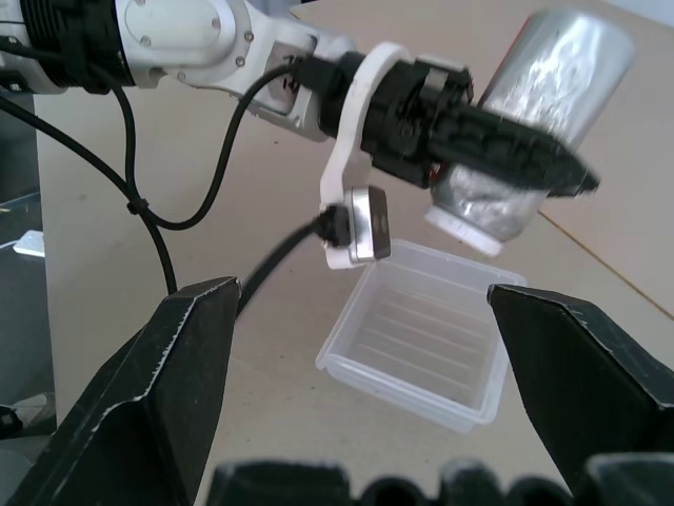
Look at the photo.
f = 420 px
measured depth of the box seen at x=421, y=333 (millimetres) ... 290
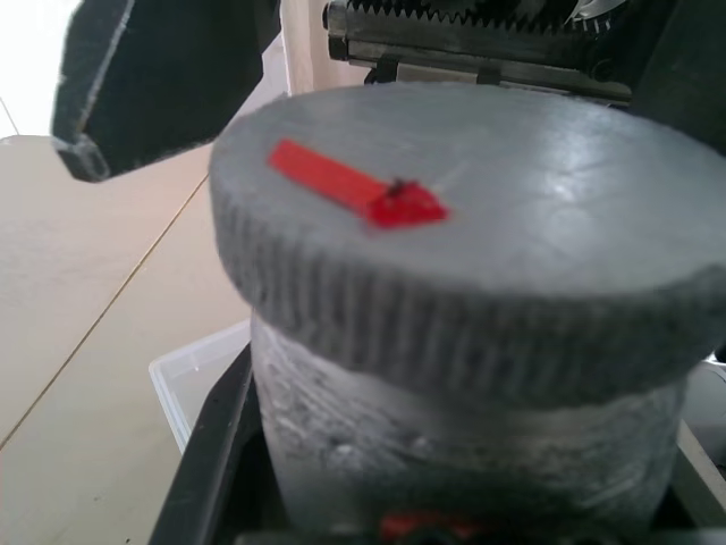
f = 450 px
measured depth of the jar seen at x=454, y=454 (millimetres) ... 54
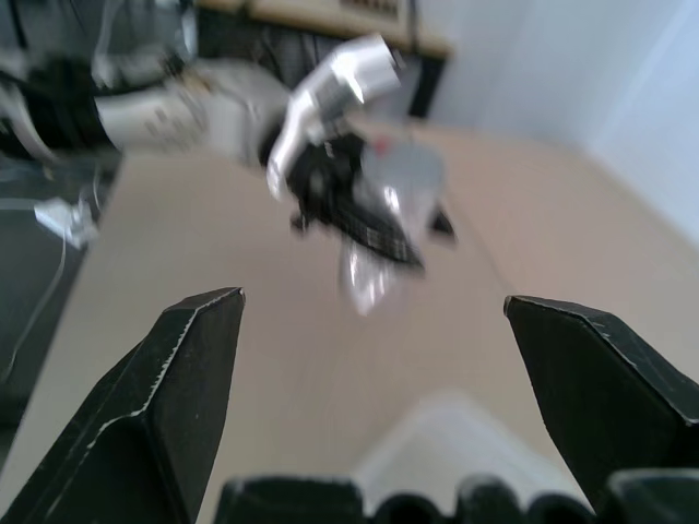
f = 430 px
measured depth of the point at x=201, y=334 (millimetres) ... 75
